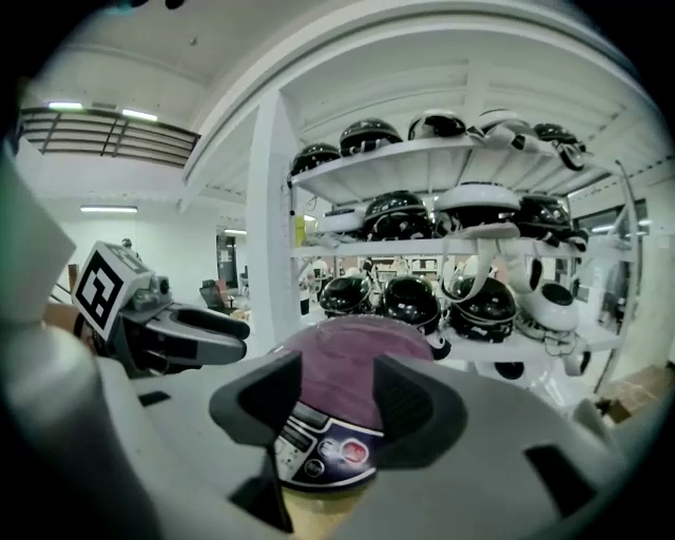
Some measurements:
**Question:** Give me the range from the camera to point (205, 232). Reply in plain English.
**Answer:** Point (205, 232) appears at a camera distance of 319 cm.

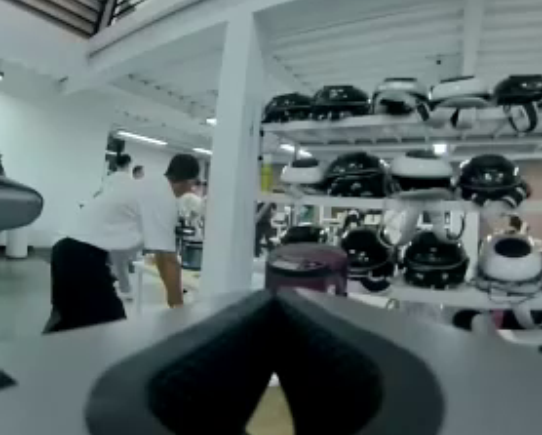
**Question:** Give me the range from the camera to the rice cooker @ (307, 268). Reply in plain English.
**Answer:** The rice cooker @ (307, 268) appears at a camera distance of 94 cm.

